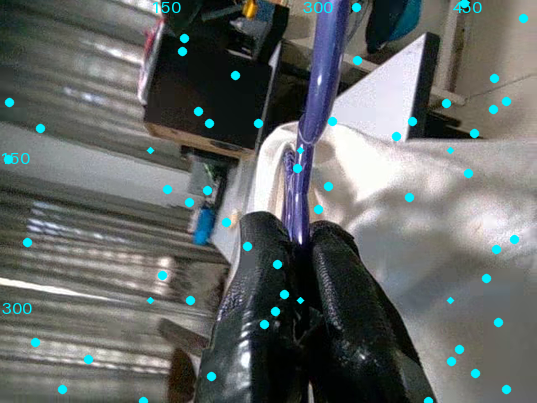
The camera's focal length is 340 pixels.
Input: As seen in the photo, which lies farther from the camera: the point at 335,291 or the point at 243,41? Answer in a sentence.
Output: For the point at 335,291 versus the point at 243,41, the deeper object is the point at 243,41.
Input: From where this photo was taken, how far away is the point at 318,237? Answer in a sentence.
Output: The estimated depth of the point at 318,237 from the camera is 82 millimeters.
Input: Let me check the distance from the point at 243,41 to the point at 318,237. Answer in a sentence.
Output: The Euclidean distance from the point at 243,41 to the point at 318,237 measures 1149 millimeters.
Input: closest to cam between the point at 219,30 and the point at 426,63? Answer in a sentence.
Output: Of the two, the point at 219,30 and the point at 426,63, the one nearest the camera is the point at 426,63.
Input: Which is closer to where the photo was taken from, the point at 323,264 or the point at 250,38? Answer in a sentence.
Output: Looking at the point at 323,264 and the point at 250,38, the camera sits closer to the point at 323,264.
